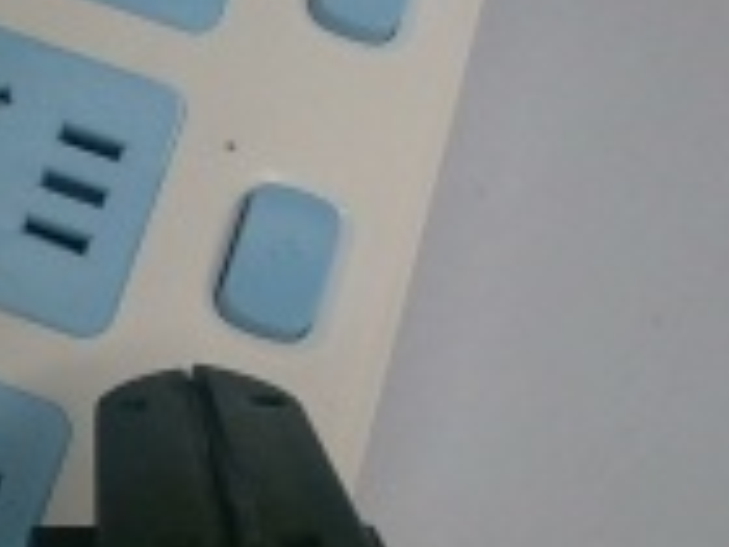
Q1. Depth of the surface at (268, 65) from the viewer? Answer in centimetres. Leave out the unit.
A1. 14.5

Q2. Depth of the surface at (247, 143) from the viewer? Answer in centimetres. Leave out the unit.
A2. 14.0

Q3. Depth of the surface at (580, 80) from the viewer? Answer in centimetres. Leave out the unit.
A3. 19.6

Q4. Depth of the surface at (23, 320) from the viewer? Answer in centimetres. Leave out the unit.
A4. 12.2

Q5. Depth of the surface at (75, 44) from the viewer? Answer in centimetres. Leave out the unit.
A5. 13.7

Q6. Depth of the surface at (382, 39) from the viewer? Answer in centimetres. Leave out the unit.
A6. 15.1

